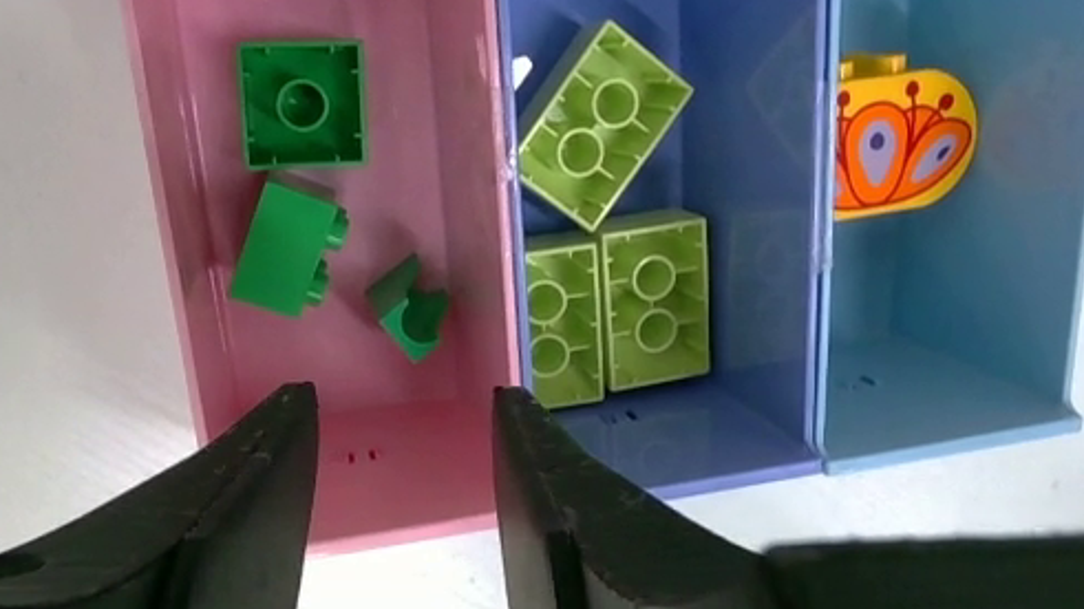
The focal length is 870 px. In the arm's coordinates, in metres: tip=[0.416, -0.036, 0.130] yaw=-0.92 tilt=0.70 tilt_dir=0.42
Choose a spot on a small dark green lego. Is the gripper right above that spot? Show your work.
Small dark green lego: at (281, 274)
Spot straight below the gripper: (344, 288)
Offset right in the image: about -0.019 m
Offset up in the image: about 0.010 m
Image right, in the arm's axes = (cos(yaw), sin(yaw)) = (cos(-0.92), sin(-0.92)) = (0.606, -0.796)
Image up, in the arm's axes = (-sin(yaw), cos(yaw)) = (0.796, 0.606)
Move = offset right * image right + offset up * image up = -0.019 * (0.606, -0.796) + 0.010 * (0.796, 0.606) = (-0.004, 0.021) m
Goal = tip + move = (0.416, -0.036) + (-0.004, 0.021) = (0.412, -0.015) m
Distance to move = sqrt((-0.004)^2 + 0.021^2) = 0.021 m
Lined up (within 0.02 m)? 0.021 >= 0.02, so no
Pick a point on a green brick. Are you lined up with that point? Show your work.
Green brick: at (610, 100)
Spot straight below the gripper: (344, 288)
Offset right in the image: about 0.073 m
Offset up in the image: about 0.053 m
Image right, in the arm's axes = (cos(yaw), sin(yaw)) = (cos(-0.92), sin(-0.92)) = (0.606, -0.796)
Image up, in the arm's axes = (-sin(yaw), cos(yaw)) = (0.796, 0.606)
Move = offset right * image right + offset up * image up = 0.073 * (0.606, -0.796) + 0.053 * (0.796, 0.606) = (0.086, -0.026) m
Goal = tip + move = (0.416, -0.036) + (0.086, -0.026) = (0.502, -0.062) m
Distance to move = sqrt(0.086^2 + (-0.026)^2) = 0.090 m
Lined up (within 0.02 m)? 0.090 >= 0.02, so no
